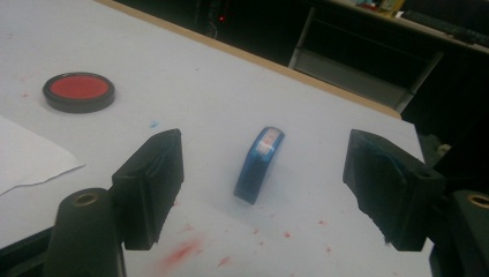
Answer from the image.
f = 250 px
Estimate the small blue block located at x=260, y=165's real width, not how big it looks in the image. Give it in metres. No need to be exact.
0.02

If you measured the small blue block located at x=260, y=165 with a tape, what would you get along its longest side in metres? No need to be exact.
0.07

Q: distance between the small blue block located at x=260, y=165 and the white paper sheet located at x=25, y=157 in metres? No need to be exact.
0.20

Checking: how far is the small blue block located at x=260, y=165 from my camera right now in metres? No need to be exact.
0.20

